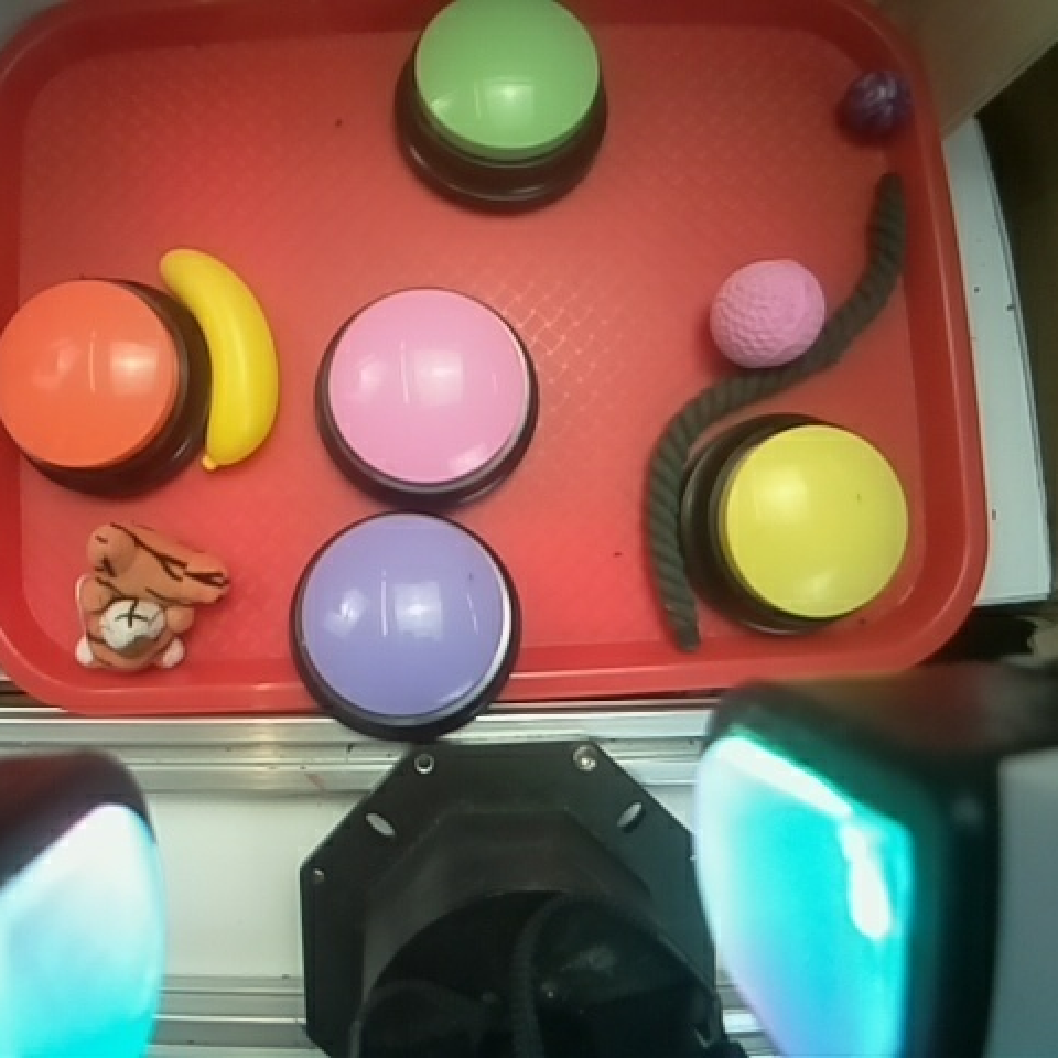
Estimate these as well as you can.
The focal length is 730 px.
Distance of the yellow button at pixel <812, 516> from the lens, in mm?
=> Around 257 mm
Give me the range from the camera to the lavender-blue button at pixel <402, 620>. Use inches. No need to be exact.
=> Around 10 in
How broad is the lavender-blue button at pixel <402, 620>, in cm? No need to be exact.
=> Around 8 cm
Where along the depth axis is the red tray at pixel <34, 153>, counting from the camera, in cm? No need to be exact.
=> Around 30 cm
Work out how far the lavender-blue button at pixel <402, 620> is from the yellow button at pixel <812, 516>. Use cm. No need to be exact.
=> Around 15 cm
